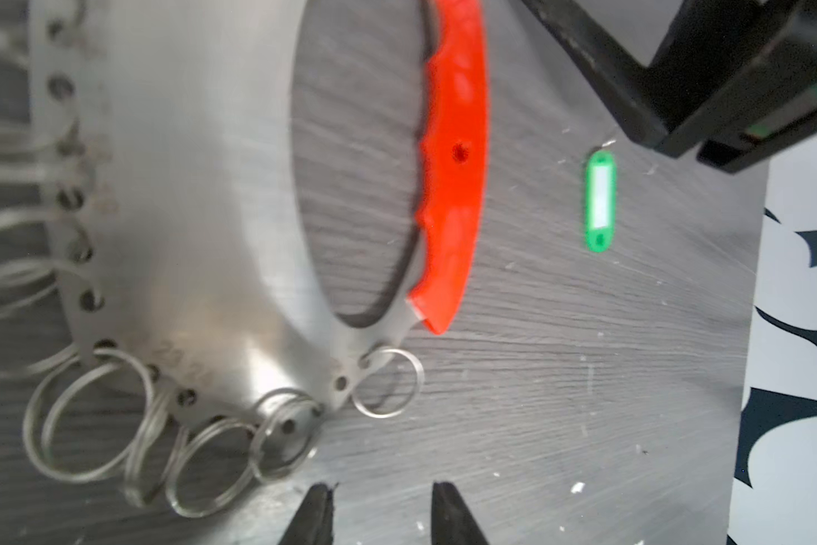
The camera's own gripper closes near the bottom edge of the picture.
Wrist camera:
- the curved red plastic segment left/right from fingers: 2.8 centimetres to the right
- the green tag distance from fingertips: 18.7 centimetres
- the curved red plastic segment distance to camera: 12.8 centimetres
